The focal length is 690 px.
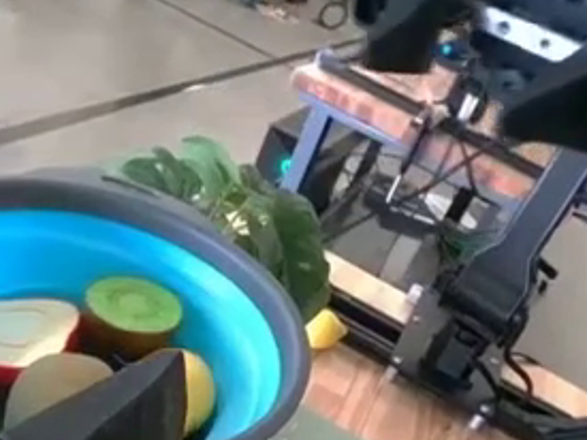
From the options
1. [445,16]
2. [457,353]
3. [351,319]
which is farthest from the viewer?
[351,319]

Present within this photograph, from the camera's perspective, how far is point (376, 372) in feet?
2.44

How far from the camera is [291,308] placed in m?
0.36

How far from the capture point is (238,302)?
14.89 inches

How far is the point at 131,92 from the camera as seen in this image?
11.876 ft

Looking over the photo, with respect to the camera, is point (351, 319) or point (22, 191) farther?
point (351, 319)

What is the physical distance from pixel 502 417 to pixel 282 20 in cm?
533.2

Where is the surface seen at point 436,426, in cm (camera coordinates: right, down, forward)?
(15.0, 21.5, 69.9)

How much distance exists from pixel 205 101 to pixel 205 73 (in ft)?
1.63

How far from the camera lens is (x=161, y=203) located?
1.311 feet

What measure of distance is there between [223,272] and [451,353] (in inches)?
16.78

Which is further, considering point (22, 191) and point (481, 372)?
point (481, 372)

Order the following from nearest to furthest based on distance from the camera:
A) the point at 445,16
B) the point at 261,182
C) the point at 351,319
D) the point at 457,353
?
the point at 445,16 < the point at 261,182 < the point at 457,353 < the point at 351,319

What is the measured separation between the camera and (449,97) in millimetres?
1750

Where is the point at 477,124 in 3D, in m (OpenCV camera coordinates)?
(0.469, -0.239, 1.756)

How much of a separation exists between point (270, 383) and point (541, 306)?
3.04 metres

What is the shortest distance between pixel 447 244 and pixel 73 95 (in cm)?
185.1

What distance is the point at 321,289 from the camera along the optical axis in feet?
1.65

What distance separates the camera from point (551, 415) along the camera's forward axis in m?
0.76

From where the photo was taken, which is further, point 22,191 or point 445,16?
point 22,191

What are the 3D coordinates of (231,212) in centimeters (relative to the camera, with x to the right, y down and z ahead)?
(-4.2, -0.4, 48.2)

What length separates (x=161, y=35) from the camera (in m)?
4.68

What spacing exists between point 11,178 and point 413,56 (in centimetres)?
20.9
